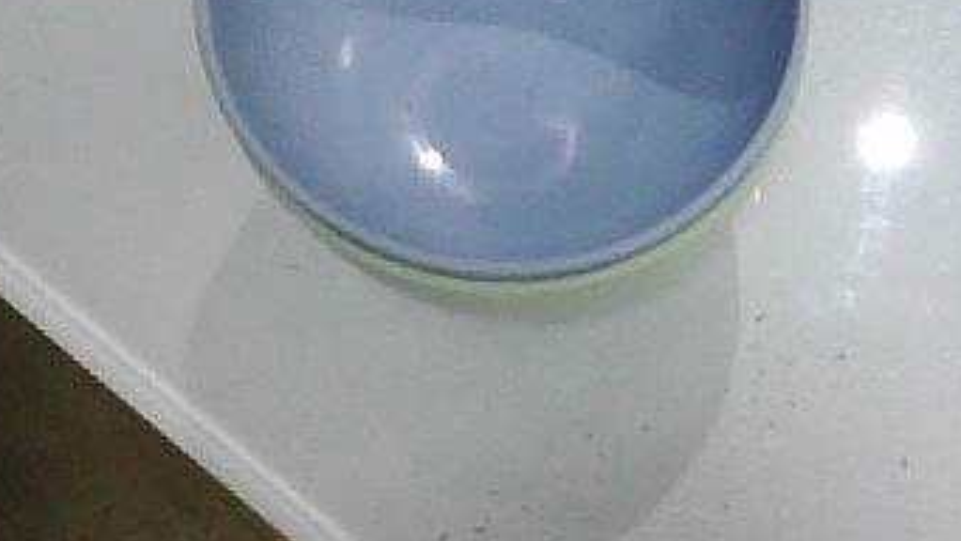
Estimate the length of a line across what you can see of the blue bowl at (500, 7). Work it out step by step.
True size: about 13.4 cm
Opposite edges: (198, 29), (801, 29)
Apparent size = 801 - 198 = 603 px
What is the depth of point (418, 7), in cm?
36.0
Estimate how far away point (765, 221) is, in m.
0.38
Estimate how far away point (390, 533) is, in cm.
34.4
